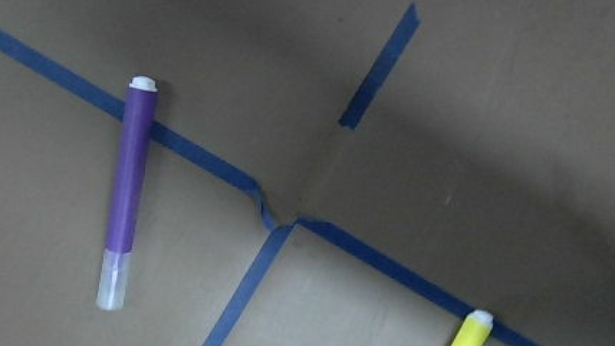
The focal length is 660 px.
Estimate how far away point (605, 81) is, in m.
0.36
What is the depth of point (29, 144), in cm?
36.1
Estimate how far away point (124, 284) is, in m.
0.39
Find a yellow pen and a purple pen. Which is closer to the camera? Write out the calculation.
Yellow pen: pixel (473, 333), depth ≈ 39.3 cm
Purple pen: pixel (141, 94), depth ≈ 34.7 cm
Depths: 34.7 < 39.3
Closer to the camera: purple pen
